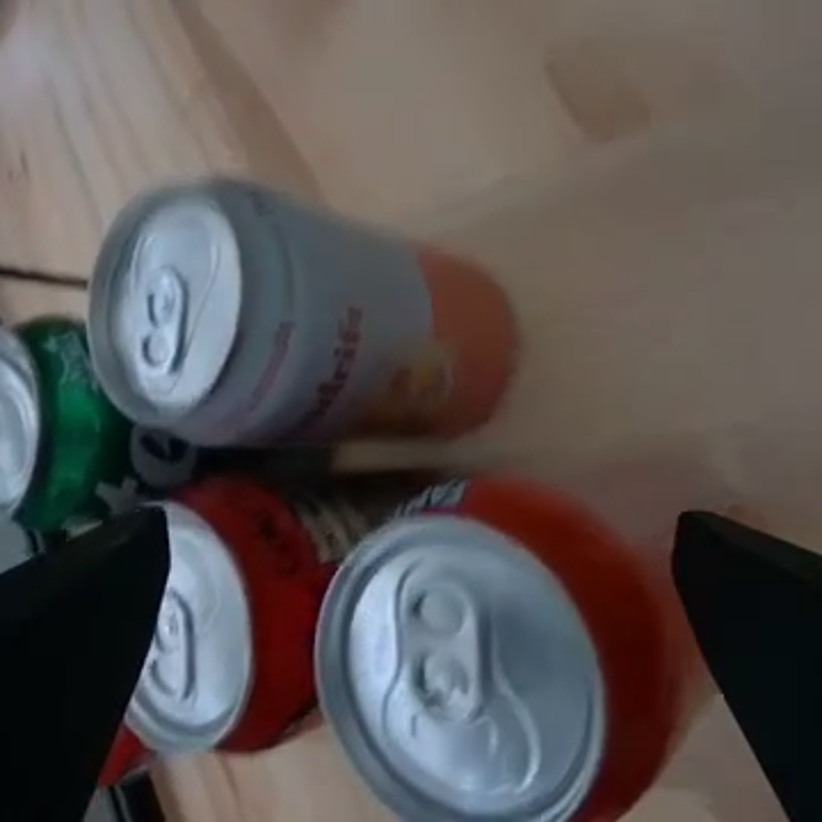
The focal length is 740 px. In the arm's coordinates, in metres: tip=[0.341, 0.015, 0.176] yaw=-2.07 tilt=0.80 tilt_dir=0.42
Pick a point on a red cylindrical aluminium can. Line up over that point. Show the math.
Red cylindrical aluminium can: at (263, 537)
Where the gripper would land: (482, 541)
Offset right in the image: about -0.059 m
Offset up in the image: about -0.002 m
Image right, in the arm's axes = (cos(yaw), sin(yaw)) = (cos(-2.07), sin(-2.07)) = (-0.479, -0.878)
Image up, in the arm's axes = (-sin(yaw), cos(yaw)) = (0.878, -0.479)
Move = offset right * image right + offset up * image up = -0.059 * (-0.479, -0.878) + (-0.002) * (0.878, -0.479) = (0.027, 0.053) m
Target = tip + move = (0.341, 0.015) + (0.027, 0.053) = (0.368, 0.068) m
Length of the move = sqrt(0.027^2 + 0.053^2) = 0.059 m
Already lined up (within 0.02 m)? 0.059 >= 0.02, so no
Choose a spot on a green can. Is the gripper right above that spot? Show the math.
Green can: at (55, 464)
Where the gripper would land: (482, 541)
Offset right in the image: about -0.136 m
Offset up in the image: about 0.016 m
Image right, in the arm's axes = (cos(yaw), sin(yaw)) = (cos(-2.07), sin(-2.07)) = (-0.479, -0.878)
Image up, in the arm's axes = (-sin(yaw), cos(yaw)) = (0.878, -0.479)
Move = offset right * image right + offset up * image up = -0.136 * (-0.479, -0.878) + 0.016 * (0.878, -0.479) = (0.079, 0.112) m
Target = tip + move = (0.341, 0.015) + (0.079, 0.112) = (0.420, 0.127) m
Length of the move = sqrt(0.079^2 + 0.112^2) = 0.137 m
Lined up (within 0.02 m)? 0.137 >= 0.02, so no
